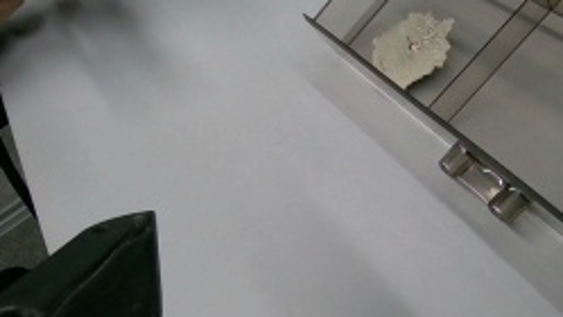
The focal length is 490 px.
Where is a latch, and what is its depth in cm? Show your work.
Pixel: (482, 182)
Endpoints: (448, 152), (519, 214)
Span in pixels = sqrt((519 - 448)**2 + (214 - 152)**2) = 94 px
Physical span ~ 3.4 cm
Distance from the camera = focal length * physical span / span in pixels = 490 * 3.4 / 94 = 17.7 cm
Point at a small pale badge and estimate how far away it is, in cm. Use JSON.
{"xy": [410, 53], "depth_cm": 23.0}
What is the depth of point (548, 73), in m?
0.203
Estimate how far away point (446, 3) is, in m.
0.243
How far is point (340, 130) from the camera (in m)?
0.221
